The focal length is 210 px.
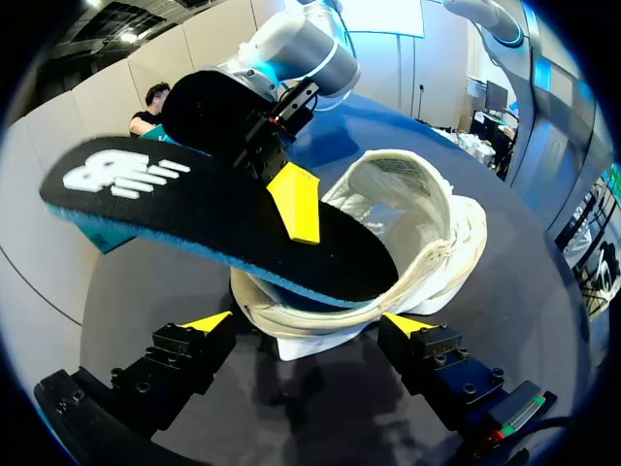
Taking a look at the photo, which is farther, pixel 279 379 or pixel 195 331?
pixel 279 379

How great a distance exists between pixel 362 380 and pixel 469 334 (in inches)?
4.94

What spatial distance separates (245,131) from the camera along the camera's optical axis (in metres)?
0.131

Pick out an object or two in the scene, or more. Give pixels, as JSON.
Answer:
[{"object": "shoe", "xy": [418, 222]}]

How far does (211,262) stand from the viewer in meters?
0.257

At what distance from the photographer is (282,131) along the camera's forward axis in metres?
0.132

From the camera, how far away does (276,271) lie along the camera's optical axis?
77mm

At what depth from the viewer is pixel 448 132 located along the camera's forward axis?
1.977 m

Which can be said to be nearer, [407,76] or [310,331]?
[310,331]

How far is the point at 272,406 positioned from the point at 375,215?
20.5 centimetres

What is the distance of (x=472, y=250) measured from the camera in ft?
0.507

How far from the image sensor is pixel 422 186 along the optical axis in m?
0.111

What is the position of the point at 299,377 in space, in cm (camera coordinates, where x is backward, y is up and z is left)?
(-15.9, -12.9, 0.8)

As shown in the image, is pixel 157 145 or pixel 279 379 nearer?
pixel 157 145

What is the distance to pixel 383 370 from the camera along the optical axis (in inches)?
5.96

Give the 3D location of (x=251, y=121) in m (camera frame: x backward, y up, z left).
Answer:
(-0.128, 0.084, 0.041)

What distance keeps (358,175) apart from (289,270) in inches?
3.46

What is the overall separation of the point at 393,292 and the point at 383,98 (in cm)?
243.5
